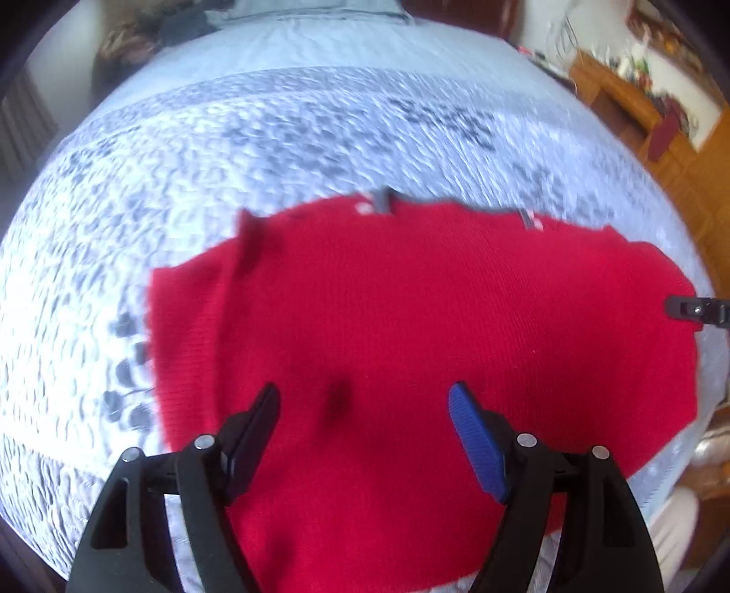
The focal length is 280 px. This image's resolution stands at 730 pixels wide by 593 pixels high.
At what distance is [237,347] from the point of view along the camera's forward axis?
5.96 inches

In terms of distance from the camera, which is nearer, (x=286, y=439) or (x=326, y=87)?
(x=286, y=439)

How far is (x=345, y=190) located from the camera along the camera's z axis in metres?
0.242

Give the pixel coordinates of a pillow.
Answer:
(319, 9)

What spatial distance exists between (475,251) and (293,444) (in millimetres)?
197

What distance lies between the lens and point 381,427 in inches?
5.77

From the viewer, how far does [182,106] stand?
0.303m

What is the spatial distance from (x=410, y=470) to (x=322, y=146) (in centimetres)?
32.0

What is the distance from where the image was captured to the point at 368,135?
303 mm

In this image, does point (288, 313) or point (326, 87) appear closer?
point (288, 313)

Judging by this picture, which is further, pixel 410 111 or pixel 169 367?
pixel 410 111

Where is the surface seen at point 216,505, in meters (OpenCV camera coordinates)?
(-0.035, 0.046, 0.048)

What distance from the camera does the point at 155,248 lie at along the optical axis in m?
0.190

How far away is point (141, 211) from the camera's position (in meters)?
0.206

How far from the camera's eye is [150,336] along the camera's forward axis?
0.140m

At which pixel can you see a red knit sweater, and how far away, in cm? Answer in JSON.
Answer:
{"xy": [410, 319], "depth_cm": 18.0}

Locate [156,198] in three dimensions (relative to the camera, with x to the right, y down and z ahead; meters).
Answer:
(-0.218, -0.118, 0.216)

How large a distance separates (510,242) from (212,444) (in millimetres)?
264

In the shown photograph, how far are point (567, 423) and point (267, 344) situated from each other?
211mm
